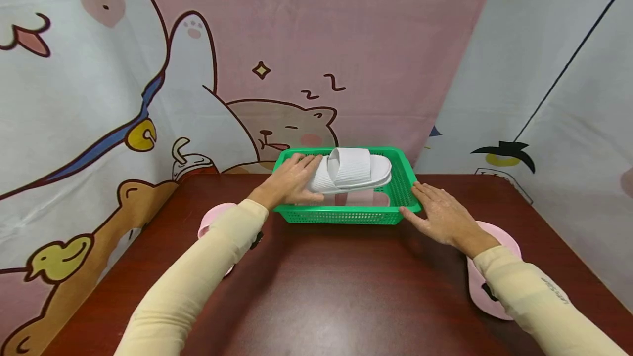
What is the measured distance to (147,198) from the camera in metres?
0.599

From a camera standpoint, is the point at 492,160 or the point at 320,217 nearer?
the point at 320,217

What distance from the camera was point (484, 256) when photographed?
351mm

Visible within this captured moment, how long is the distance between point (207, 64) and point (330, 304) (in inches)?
24.18

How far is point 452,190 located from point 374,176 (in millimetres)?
402

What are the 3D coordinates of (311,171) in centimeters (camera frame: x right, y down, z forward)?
(0.4, -1.8, 48.0)

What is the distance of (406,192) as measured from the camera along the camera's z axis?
1.827ft

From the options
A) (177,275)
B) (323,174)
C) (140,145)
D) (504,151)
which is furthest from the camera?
(504,151)

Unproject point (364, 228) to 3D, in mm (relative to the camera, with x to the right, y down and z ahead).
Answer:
(138, 136, 581)

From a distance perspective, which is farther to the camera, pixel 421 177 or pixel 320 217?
pixel 421 177

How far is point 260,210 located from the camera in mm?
396

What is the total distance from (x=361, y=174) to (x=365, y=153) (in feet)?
0.191

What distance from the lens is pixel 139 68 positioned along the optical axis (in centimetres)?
52.5

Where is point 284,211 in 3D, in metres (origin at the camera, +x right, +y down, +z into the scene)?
(-0.060, 0.083, 0.552)

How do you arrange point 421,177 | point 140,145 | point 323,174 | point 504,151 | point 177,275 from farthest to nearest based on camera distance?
point 421,177
point 504,151
point 140,145
point 323,174
point 177,275

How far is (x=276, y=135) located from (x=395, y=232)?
42.2 cm

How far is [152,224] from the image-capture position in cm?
63.4

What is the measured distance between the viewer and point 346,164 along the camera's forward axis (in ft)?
1.604

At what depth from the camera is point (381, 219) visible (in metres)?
0.552

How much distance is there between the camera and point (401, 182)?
0.597m

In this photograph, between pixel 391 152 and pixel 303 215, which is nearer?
pixel 303 215

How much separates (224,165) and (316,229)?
0.404 meters

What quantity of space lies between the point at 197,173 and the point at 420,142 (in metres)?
0.711
